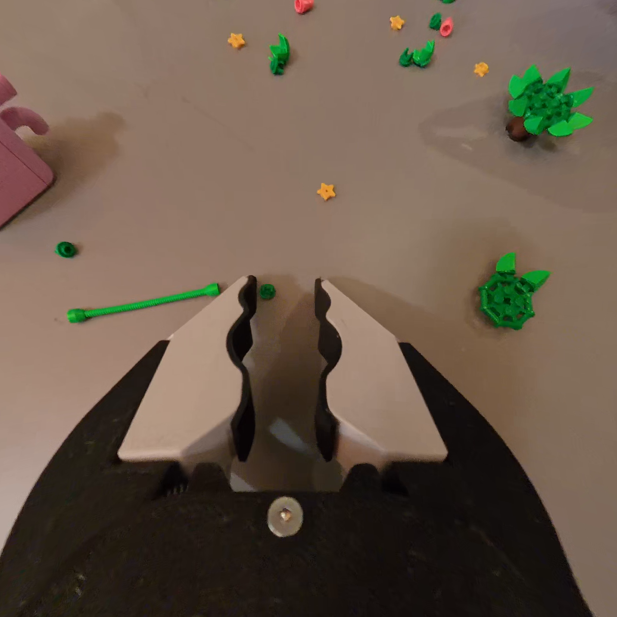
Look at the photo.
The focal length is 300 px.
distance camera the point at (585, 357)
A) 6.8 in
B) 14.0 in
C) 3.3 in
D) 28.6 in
A
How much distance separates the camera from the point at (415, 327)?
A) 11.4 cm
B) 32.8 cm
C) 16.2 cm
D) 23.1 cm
C
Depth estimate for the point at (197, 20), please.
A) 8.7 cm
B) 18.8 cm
B
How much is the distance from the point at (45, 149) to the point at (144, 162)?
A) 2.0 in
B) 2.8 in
A
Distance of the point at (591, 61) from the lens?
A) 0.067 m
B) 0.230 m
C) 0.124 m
B
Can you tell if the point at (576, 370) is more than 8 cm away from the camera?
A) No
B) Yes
B
